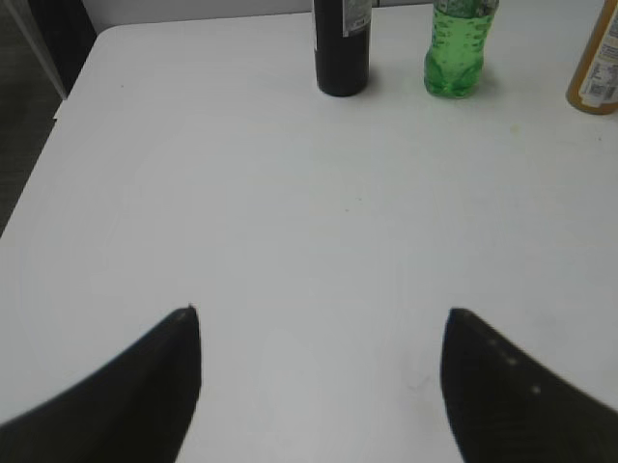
The separation between the fingertips and the bottle @ 342,21 measures 41.5 centimeters.
